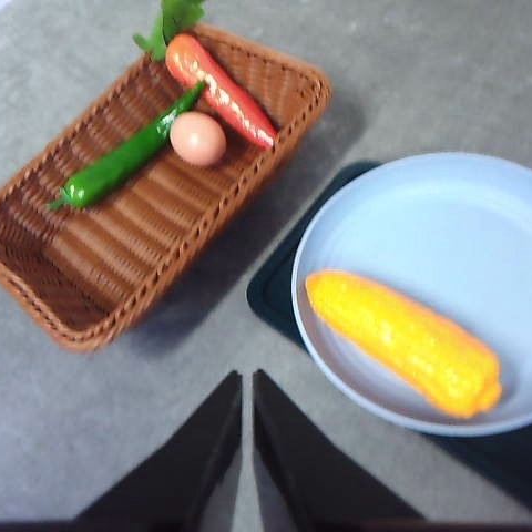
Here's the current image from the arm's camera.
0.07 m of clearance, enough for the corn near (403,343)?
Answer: Yes
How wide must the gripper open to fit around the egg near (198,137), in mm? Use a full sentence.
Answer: The egg near (198,137) is approximately 50 mm in width.
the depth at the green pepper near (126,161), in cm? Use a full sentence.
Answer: The camera is separated from the green pepper near (126,161) by 45.0 cm.
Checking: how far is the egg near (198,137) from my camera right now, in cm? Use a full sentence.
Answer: The distance between the lens and the egg near (198,137) is 42.2 cm.
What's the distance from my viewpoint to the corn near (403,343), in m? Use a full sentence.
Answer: From the lens, the corn near (403,343) is about 0.301 m away.
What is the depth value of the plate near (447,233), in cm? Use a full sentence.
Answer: The plate near (447,233) appears at a camera distance of 37.2 cm.
